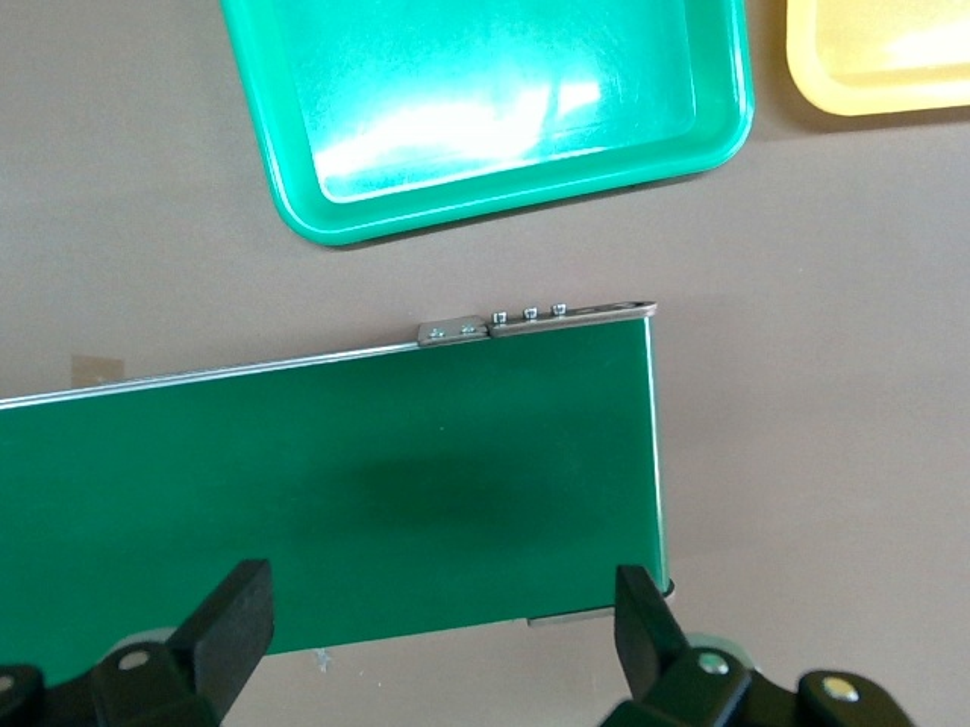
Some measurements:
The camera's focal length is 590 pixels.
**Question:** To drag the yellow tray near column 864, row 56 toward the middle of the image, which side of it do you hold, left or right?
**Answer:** Left

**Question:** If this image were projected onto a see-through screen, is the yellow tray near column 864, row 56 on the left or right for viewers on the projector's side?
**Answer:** Right

